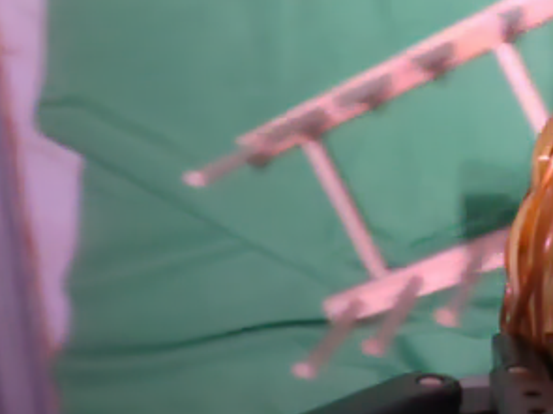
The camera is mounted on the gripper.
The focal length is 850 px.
Estimate the camera's range to the point at column 360, row 160.
Answer:
50.8 cm
How far from the camera would you say the point at column 77, row 336 is?
Answer:
63.4 cm
How far away from the viewer does the point at column 239, row 173 sit?
Answer:
54.1 cm
